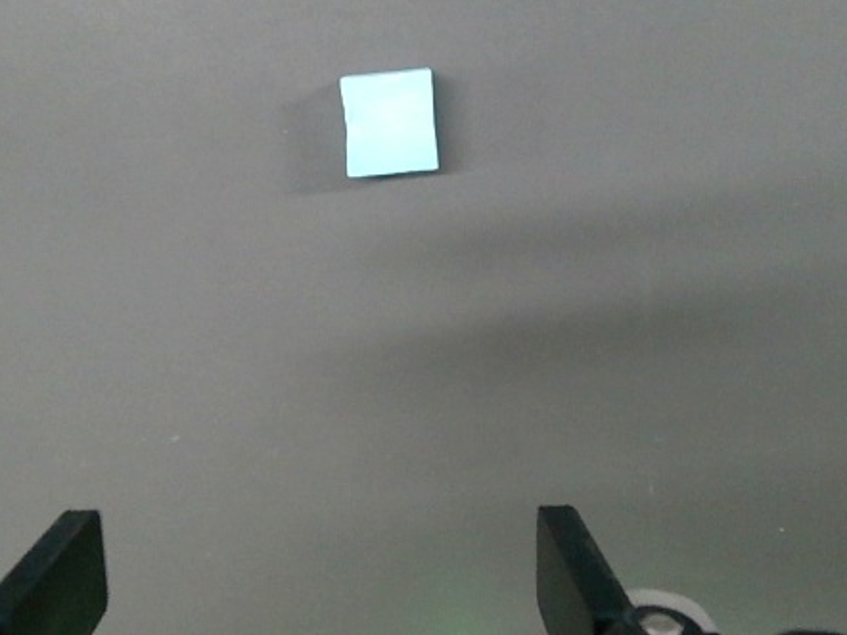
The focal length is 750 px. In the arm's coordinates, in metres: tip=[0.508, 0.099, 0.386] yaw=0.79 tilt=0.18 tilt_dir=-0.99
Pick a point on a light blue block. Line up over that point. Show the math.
Light blue block: at (388, 104)
Where the gripper would land: (375, 218)
Offset right in the picture ~ 0.010 m
Offset up in the picture ~ 0.083 m
Picture right, in the arm's axes = (cos(yaw), sin(yaw)) = (cos(0.79), sin(0.79)) = (0.704, 0.710)
Picture up, in the arm's axes = (-sin(yaw), cos(yaw)) = (-0.710, 0.704)
Move = offset right * picture right + offset up * picture up = 0.010 * (0.704, 0.710) + 0.083 * (-0.710, 0.704) = (-0.052, 0.066) m
Target = tip + move = (0.508, 0.099) + (-0.052, 0.066) = (0.456, 0.165) m
Length of the move = sqrt((-0.052)**2 + 0.066**2) = 0.084 m
Lined up to begin with (within 0.02 m)? 0.084 >= 0.02, so no
